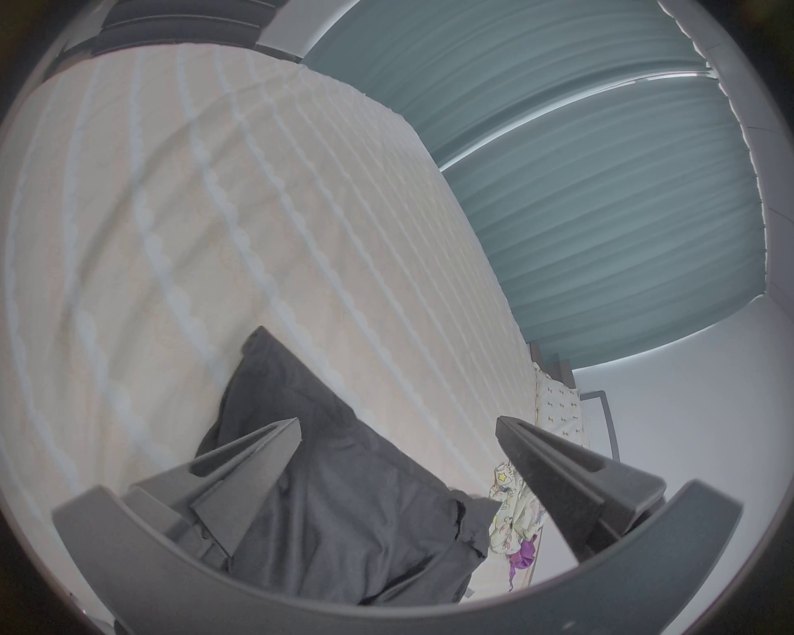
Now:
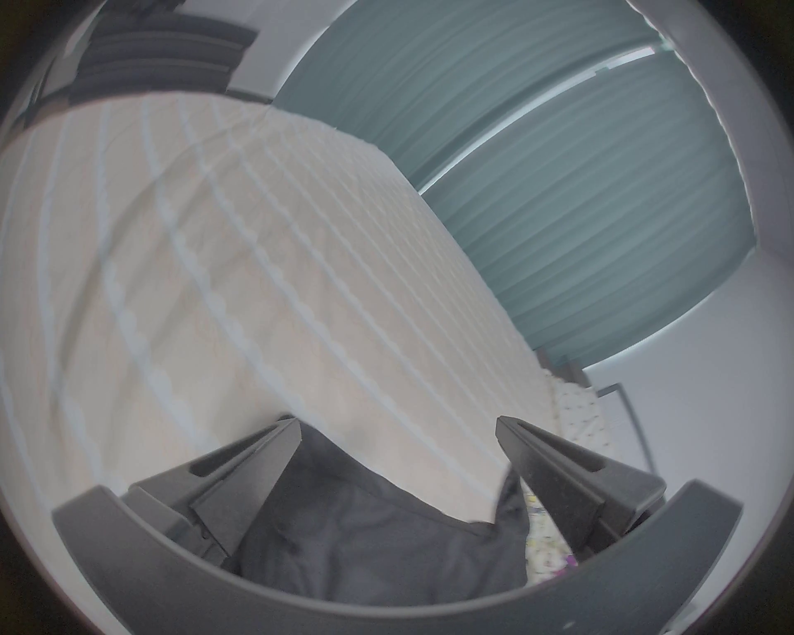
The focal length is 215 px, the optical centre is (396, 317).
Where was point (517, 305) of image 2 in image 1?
[519, 297]
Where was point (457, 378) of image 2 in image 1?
[451, 349]
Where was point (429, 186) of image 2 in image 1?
[451, 164]
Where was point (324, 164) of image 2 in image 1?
[351, 127]
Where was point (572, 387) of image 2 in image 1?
[558, 386]
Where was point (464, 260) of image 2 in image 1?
[474, 242]
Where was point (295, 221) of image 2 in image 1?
[319, 176]
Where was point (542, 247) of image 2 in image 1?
[553, 244]
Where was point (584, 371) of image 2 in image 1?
[573, 372]
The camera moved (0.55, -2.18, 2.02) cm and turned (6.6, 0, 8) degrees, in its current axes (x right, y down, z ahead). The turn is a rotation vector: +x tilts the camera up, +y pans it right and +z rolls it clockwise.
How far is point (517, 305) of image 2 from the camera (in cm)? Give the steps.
Match in image 1: (519, 297)
Lens distortion: too large to triangulate
Depth by eye ≈ 137.9 cm
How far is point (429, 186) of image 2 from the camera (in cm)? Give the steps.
Match in image 1: (451, 164)
Lens distortion: too large to triangulate
Depth by eye ≈ 120.6 cm
